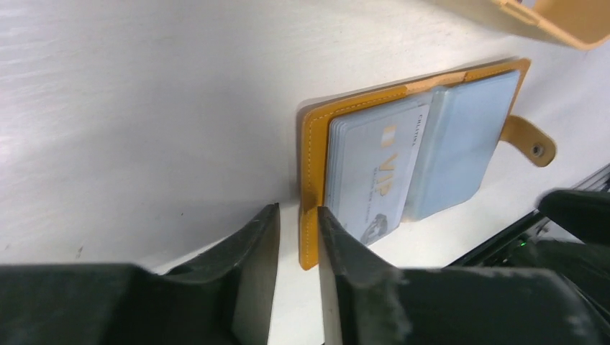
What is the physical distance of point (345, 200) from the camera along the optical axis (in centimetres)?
16.0

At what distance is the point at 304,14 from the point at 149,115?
0.203 feet

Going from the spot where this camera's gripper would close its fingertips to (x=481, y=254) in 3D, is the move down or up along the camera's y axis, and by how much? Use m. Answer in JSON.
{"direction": "down", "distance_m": 0.076}

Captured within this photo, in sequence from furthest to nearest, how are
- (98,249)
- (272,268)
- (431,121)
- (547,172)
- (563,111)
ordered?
(547,172)
(563,111)
(431,121)
(272,268)
(98,249)

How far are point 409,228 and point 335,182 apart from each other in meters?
0.114

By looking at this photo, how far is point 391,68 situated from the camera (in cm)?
14.1

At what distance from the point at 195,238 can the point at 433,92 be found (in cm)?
13.1

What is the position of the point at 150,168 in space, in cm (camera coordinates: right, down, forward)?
(-5.5, -0.3, 10.8)

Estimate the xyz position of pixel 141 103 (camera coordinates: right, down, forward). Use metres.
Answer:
(-0.052, -0.023, 0.096)

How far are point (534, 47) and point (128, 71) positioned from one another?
0.225 meters

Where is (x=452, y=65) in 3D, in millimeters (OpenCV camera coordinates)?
(75, -58, 161)

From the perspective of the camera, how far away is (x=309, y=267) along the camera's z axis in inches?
7.28

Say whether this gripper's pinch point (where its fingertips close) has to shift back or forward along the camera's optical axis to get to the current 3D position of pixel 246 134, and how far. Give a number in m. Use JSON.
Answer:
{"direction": "back", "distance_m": 0.029}

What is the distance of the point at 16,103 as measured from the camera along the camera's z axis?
0.080 meters

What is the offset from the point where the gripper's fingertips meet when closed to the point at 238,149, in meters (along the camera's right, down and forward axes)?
(-0.023, -0.027, -0.027)

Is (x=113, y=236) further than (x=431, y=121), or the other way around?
(x=431, y=121)

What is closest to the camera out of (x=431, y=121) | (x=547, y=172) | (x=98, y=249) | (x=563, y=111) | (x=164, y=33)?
(x=164, y=33)

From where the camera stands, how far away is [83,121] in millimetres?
90

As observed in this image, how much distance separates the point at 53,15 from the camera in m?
0.075

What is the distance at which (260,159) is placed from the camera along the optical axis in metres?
0.130

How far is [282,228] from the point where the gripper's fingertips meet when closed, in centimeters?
1.8

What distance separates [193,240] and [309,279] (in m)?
0.091

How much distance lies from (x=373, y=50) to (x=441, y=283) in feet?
0.385

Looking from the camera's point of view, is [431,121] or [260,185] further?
[431,121]

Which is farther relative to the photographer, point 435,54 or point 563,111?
point 563,111

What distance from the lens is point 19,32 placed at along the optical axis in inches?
2.91

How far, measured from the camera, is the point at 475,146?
0.644 ft
